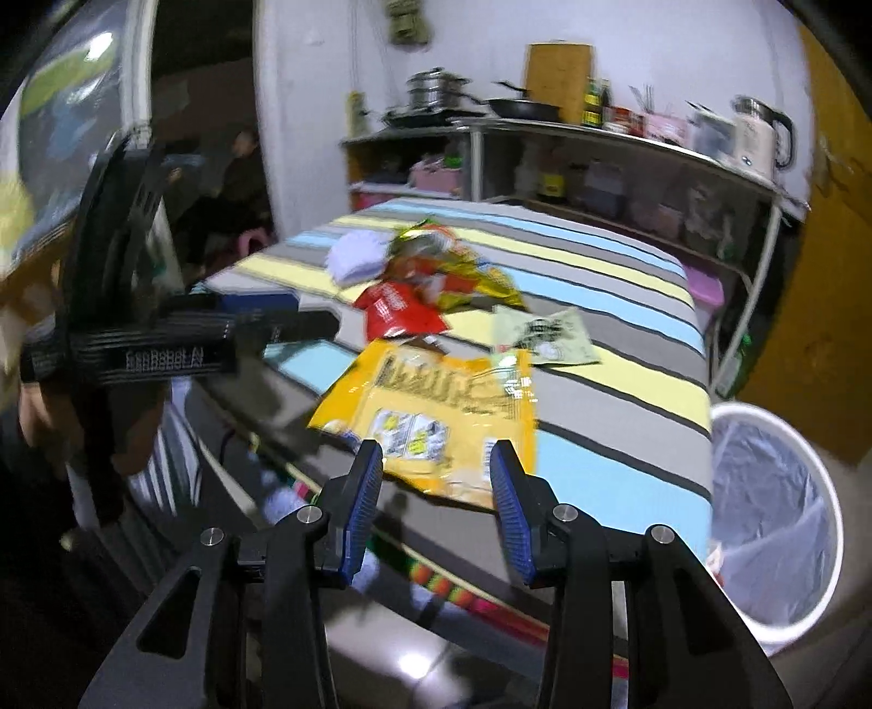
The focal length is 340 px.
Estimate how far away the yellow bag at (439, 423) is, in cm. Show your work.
Actual size ≈ 12.1 cm
Endpoints: (313, 414), (537, 431)
Apparent size = √((537 - 313)² + (431 - 414)²) = 225 px
Distance from the camera = focal length × actual size / apparent size = 340 × 12.1 / 225 = 18.3 cm
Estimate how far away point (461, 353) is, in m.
0.241
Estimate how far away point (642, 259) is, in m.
0.400
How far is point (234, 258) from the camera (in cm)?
186.8
